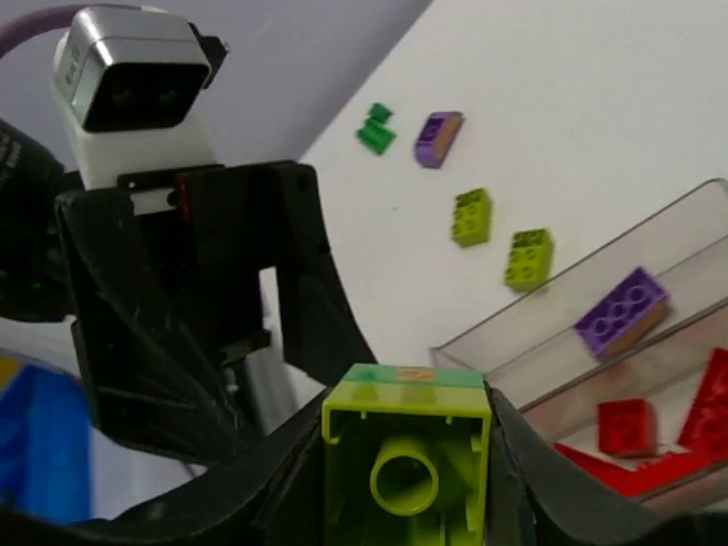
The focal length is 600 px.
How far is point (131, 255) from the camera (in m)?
0.219
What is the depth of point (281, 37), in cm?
77.2
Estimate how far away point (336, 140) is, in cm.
80.1
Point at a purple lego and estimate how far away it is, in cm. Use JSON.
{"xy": [633, 307], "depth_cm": 40.4}
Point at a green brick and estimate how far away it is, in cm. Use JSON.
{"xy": [405, 430], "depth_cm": 11.9}
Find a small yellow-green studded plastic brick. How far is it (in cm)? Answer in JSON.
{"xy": [474, 207], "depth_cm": 55.0}
